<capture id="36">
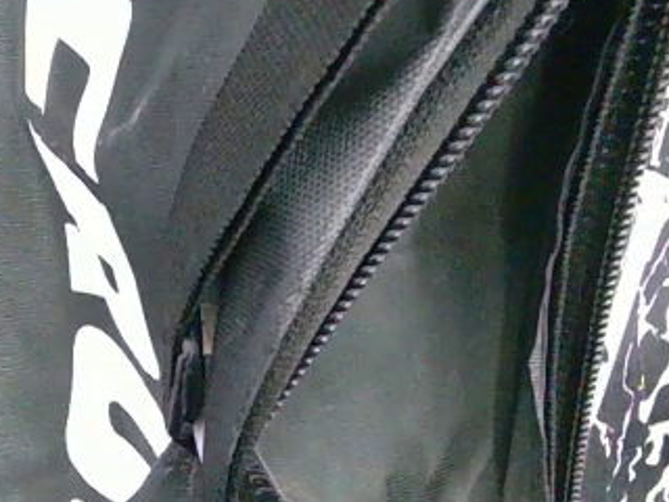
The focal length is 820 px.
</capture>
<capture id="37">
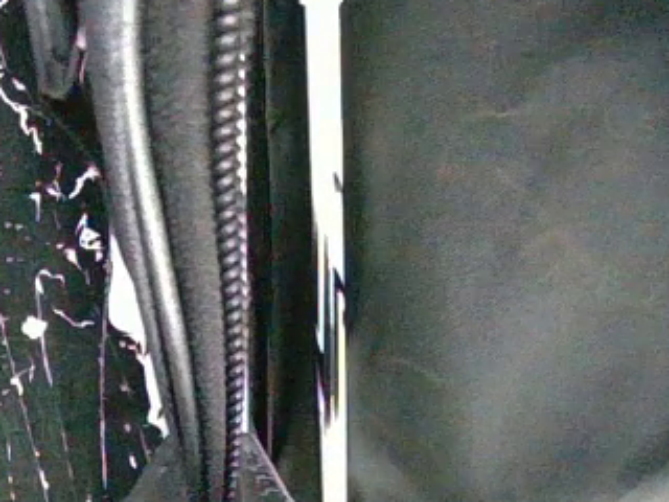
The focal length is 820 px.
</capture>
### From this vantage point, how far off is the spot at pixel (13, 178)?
About 21.6cm.

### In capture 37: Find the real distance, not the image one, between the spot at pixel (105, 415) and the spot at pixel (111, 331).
Approximately 2.7cm.

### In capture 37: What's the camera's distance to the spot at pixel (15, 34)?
Approximately 21.2cm.

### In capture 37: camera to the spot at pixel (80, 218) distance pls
Around 23.0cm.

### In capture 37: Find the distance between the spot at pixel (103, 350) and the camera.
Roughly 24.0cm.

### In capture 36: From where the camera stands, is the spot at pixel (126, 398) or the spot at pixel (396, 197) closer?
The spot at pixel (396, 197) is in front.

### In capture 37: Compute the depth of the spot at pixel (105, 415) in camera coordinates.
Its depth is about 24.3cm.

